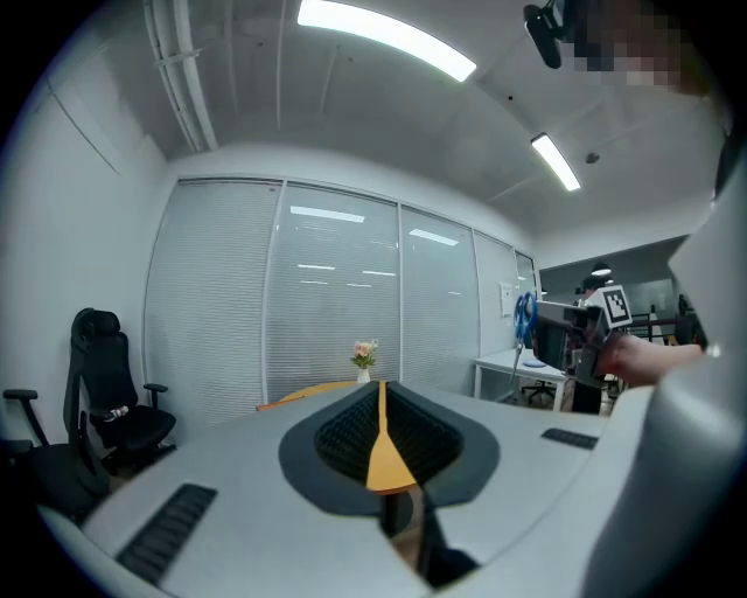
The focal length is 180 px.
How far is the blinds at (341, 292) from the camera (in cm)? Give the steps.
Actual size ≈ 107.5 cm
Endpoints: (267, 291), (399, 294)
Apparent size = √((399 - 267)² + (294 - 291)²) = 132 px
Depth = focal length · actual size / apparent size = 180 · 107.5 / 132 = 146.6 cm
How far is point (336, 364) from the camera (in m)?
1.305
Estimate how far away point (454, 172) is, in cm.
208.8
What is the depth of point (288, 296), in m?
1.238
